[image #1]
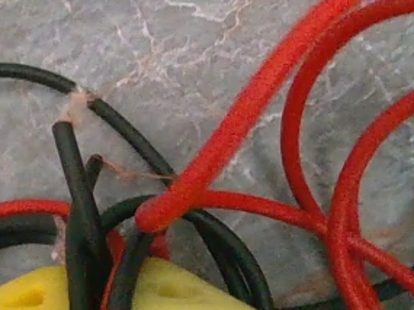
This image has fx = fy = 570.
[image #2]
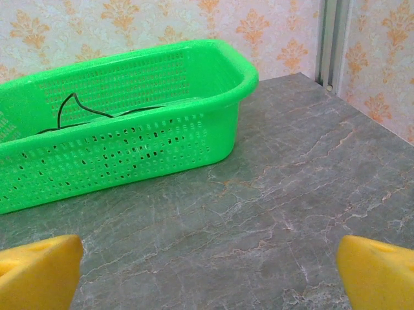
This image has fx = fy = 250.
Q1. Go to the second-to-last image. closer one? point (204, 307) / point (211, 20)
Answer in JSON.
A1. {"estimate": "point (204, 307)"}

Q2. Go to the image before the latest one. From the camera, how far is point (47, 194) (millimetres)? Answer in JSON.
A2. {"estimate_mm": 119}

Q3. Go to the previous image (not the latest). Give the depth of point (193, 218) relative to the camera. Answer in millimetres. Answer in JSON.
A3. {"estimate_mm": 114}

